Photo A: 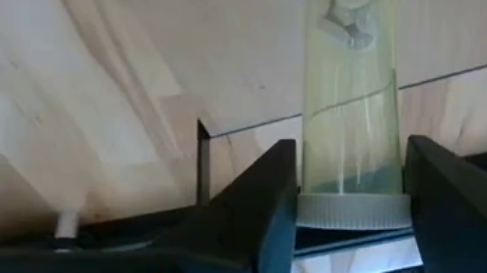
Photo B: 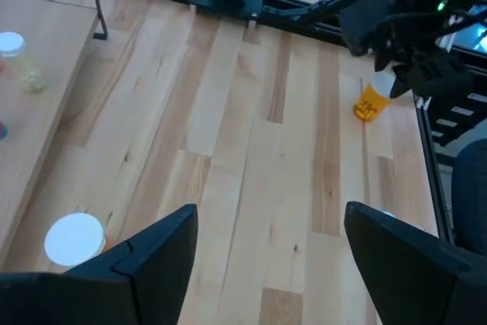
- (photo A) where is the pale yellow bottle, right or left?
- right
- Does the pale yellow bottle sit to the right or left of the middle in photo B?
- left
